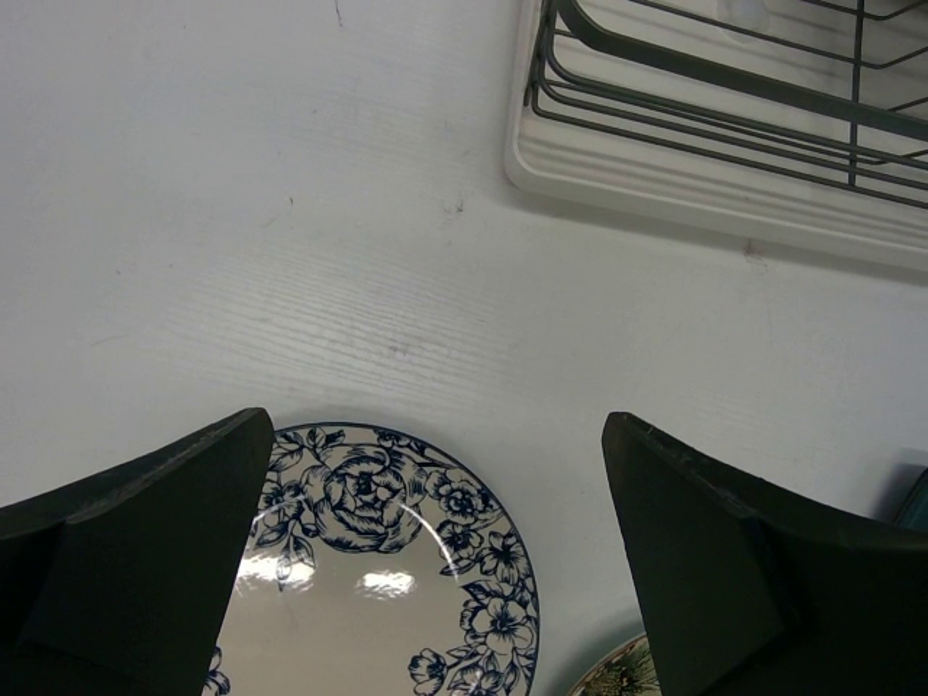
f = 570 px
Input: Please report the left/right offset of the blue-rimmed plate @ (x=393, y=582) from the gripper. Give it in cm.
Output: left by 2.9 centimeters
Input: Report the distance the blue-rimmed plate @ (x=393, y=582) lies ahead of the fingertips along the gripper's heading. Give it in cm.
Output: about 1.7 centimeters
